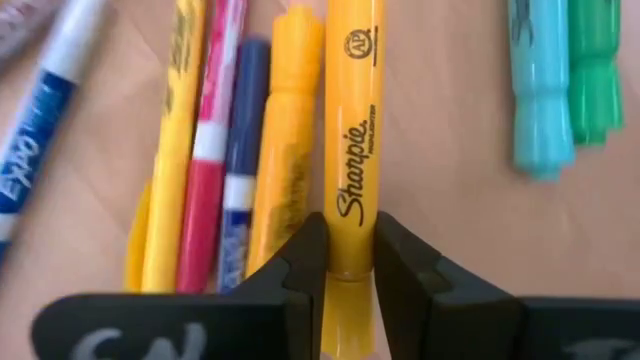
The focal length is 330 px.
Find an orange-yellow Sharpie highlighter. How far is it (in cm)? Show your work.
Pixel: (352, 119)
Edge pixels: (324, 179), (377, 180)
Size in the image = √((377 - 324)² + (180 - 179)²) = 53 px
Real size ≈ 1.6 cm
Depth = focal length · real size / size in the image = 330 · 1.6 / 53 = 10.0 cm
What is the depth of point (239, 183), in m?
0.109
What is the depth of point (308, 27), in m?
0.104
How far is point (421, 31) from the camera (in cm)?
12.2
